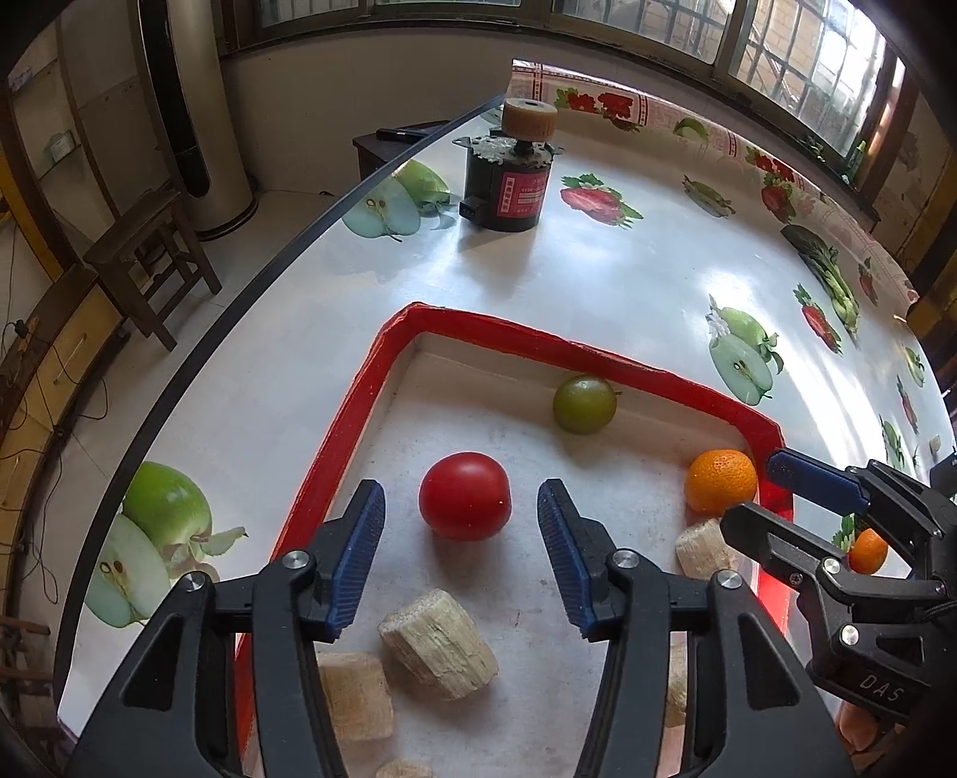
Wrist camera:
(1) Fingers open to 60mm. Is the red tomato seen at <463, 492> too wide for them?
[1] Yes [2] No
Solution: 2
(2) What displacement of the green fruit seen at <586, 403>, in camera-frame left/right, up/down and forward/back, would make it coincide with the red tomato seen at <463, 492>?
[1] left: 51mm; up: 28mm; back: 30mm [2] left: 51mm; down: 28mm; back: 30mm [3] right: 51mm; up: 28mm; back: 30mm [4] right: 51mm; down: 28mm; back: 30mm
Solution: 2
